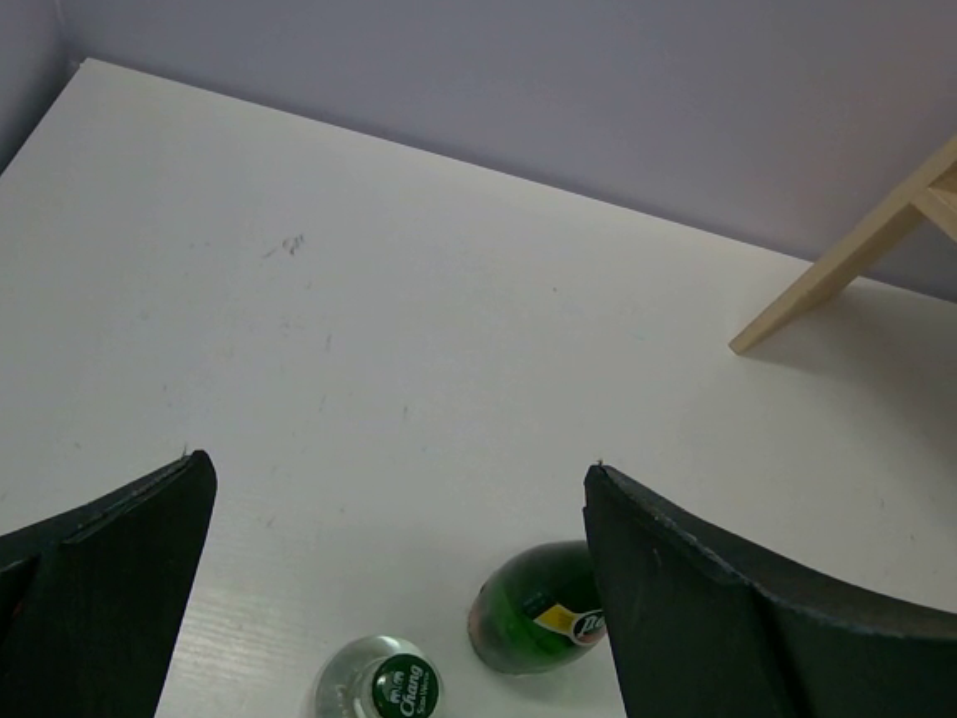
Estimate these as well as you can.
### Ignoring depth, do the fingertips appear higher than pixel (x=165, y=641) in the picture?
Yep

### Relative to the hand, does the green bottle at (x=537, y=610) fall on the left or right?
Right

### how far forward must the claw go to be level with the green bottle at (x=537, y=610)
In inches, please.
2.1 inches

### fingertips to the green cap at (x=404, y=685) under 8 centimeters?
Nope

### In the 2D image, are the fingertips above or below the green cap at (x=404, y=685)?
Above

